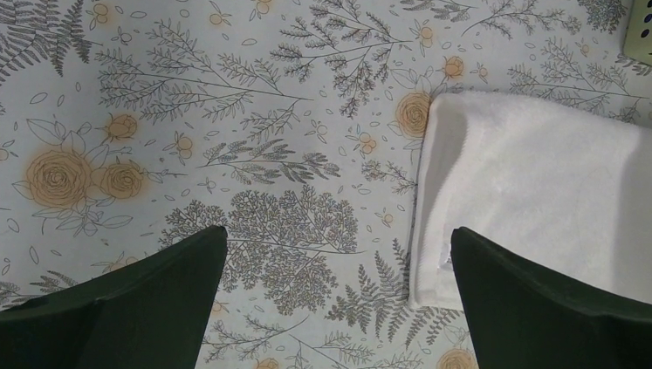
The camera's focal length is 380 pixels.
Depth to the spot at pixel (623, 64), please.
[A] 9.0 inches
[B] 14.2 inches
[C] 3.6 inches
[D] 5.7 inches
[B] 14.2 inches
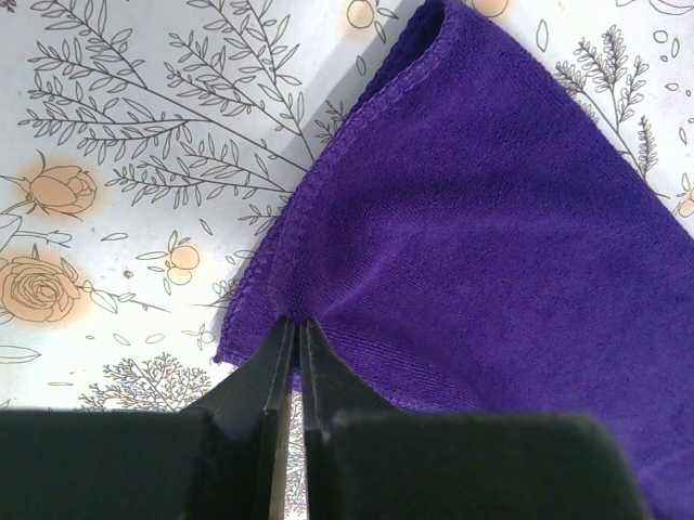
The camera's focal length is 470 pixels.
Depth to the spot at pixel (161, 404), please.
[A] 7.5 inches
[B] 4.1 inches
[A] 7.5 inches
